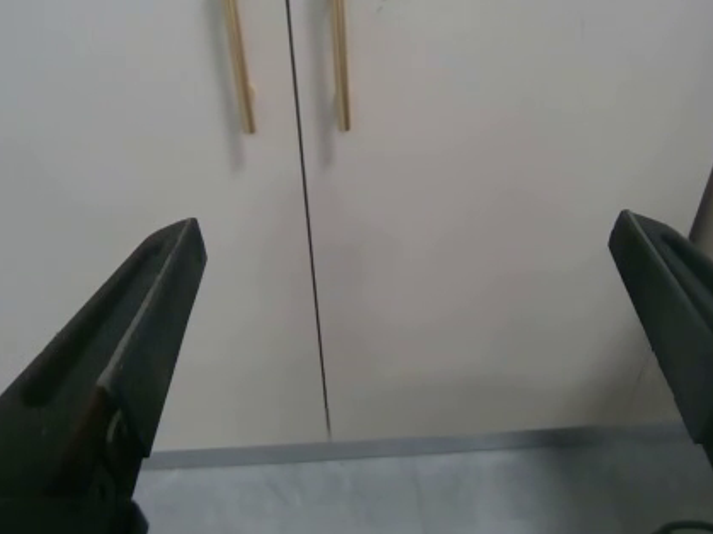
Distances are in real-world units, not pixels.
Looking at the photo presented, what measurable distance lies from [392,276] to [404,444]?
1.326 ft

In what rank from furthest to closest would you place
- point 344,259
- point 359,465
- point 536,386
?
point 359,465 > point 536,386 > point 344,259

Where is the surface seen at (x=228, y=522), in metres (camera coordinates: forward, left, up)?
(0.837, 0.191, -0.383)

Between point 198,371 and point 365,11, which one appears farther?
point 198,371

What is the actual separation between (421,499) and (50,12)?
30.50 inches

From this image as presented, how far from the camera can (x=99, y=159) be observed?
488 millimetres

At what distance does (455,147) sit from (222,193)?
22.0 centimetres

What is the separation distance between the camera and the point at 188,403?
69.9cm

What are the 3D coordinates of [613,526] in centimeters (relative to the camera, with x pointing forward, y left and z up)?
(80.1, -37.6, -37.9)

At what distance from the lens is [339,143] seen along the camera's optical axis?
49.7 centimetres

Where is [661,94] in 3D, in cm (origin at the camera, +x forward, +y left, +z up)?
(49.0, -27.6, 15.7)

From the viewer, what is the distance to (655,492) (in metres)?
0.839

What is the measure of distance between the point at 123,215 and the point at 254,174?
0.433 ft

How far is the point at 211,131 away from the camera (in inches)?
18.90

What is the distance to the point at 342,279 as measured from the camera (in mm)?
594

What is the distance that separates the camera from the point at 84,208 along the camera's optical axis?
51.7 centimetres

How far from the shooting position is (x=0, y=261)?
54.5cm

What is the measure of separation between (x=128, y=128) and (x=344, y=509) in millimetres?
637

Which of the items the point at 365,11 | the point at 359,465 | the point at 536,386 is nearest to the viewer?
the point at 365,11

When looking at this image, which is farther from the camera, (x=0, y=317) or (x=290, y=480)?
(x=290, y=480)

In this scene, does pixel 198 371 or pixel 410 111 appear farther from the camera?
pixel 198 371

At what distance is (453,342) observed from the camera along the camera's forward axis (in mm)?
667

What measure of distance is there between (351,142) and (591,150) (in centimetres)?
23.0
